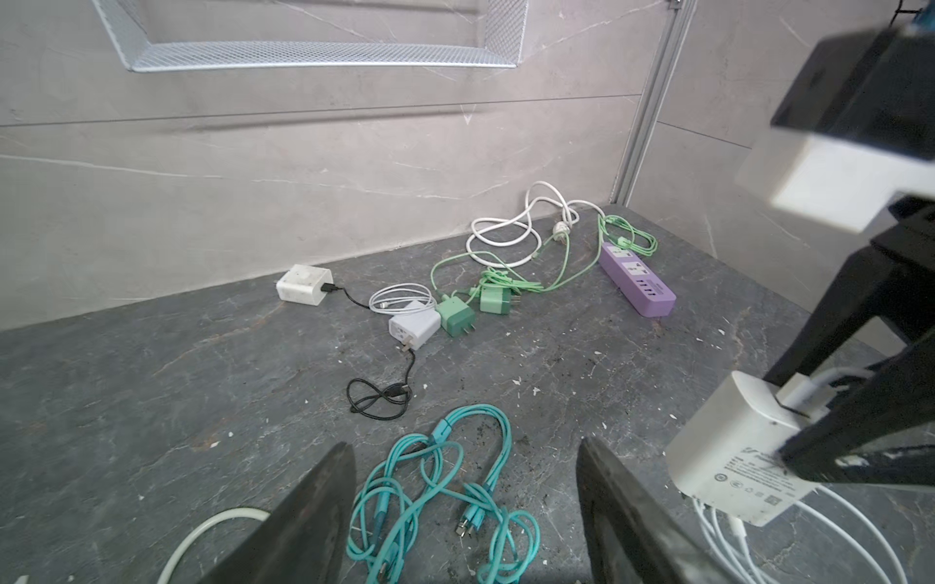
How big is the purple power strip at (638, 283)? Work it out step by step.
True size ~ 15.4 cm
Edge pixels: (602, 245), (667, 314)
Size in the image = sqrt((667 - 602)**2 + (314 - 245)**2) = 95 px
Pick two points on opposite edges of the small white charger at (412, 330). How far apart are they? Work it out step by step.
True size ~ 6.6 cm
Edge pixels: (390, 335), (439, 325)
Size in the image = sqrt((439 - 390)**2 + (335 - 325)**2) = 50 px
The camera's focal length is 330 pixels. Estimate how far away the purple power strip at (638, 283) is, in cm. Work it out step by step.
Depth = focal length * true size / size in the image = 330 * 15.4 / 95 = 53.5 cm
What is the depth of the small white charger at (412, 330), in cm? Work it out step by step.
Depth = focal length * true size / size in the image = 330 * 6.6 / 50 = 43.6 cm
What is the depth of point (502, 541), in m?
0.255
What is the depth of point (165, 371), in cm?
39.1
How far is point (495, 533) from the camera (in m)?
0.265
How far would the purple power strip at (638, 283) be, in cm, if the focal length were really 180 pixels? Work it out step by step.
Depth = focal length * true size / size in the image = 180 * 15.4 / 95 = 29.2 cm
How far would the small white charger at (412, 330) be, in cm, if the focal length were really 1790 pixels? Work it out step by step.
Depth = focal length * true size / size in the image = 1790 * 6.6 / 50 = 236.3 cm
